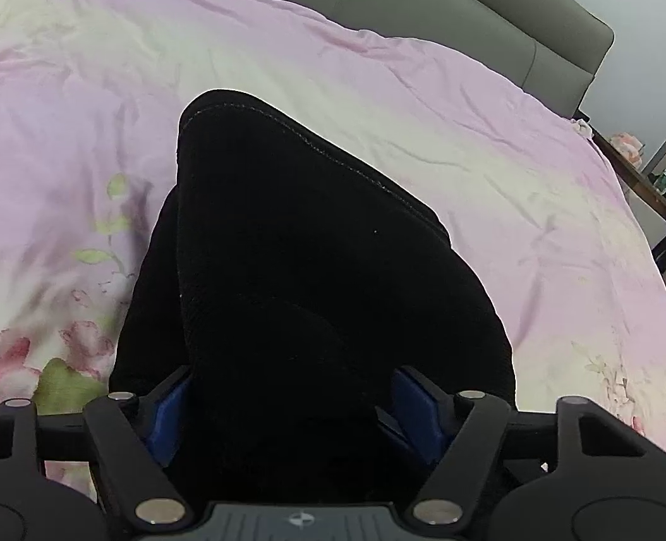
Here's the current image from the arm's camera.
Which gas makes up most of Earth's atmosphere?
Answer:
Nitrogen
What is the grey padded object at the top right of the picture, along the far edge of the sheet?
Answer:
It looks like the padded headboard of a bed.
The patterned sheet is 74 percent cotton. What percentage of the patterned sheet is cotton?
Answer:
The patterned sheet is 74 percent cotton.
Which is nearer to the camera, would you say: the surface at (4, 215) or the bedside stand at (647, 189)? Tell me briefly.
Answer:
The surface at (4, 215) is closer.
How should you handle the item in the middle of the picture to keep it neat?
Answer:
Grip it gently and keep its folds together
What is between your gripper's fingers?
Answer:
Black folded fabric
